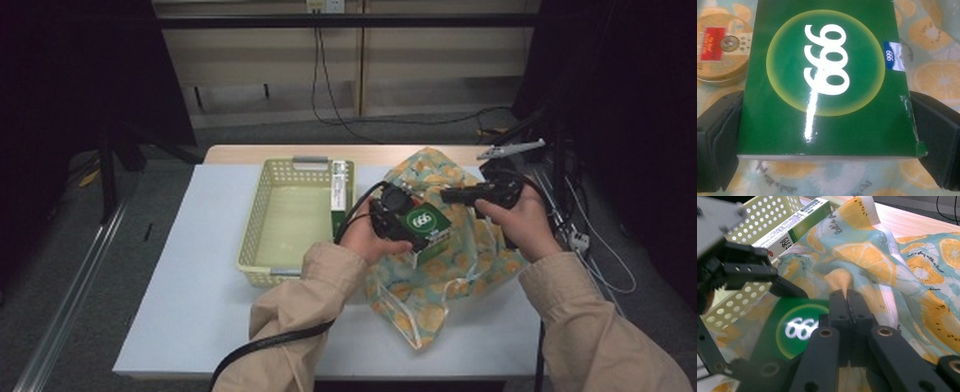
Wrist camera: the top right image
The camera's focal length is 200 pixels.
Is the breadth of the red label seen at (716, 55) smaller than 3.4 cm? yes
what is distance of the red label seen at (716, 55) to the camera It's about 18.6 cm away.
